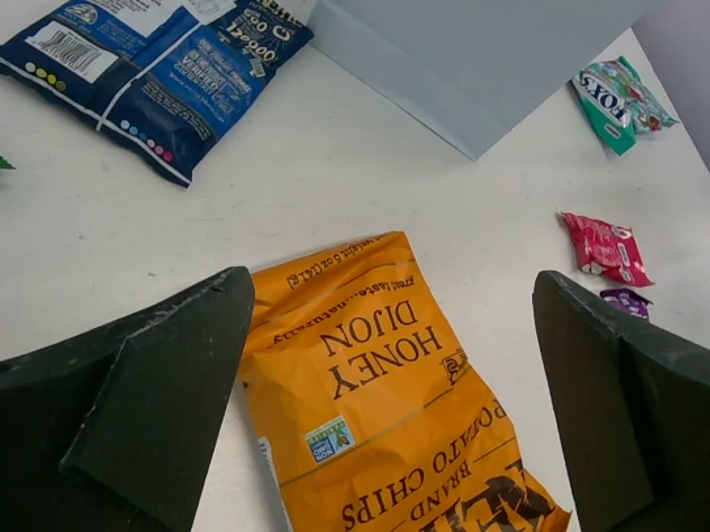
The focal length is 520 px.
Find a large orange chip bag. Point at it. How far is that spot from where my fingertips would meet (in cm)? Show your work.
Where the fingertips would meet: at (390, 281), depth ≈ 14.9 cm
Large orange chip bag: at (385, 434), depth ≈ 29.6 cm
Ahead = object depth − fingertip depth = 29.6 − 14.9 = 14.7 cm
Right of the fingertips ≈ -0.8 cm
Down from the fingertips ≈ 10.5 cm
Distance = √(ahead² + right² + down²) = √(14.7² + (-0.8)² + 10.5²) = 18.1 cm
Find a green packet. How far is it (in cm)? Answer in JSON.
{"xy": [623, 110], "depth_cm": 62.8}
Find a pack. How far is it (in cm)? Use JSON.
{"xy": [166, 49], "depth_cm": 36.5}
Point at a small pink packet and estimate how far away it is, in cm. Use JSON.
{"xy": [606, 247], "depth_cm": 53.8}
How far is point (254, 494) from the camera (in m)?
0.307
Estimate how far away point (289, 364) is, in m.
0.299
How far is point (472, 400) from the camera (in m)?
0.345
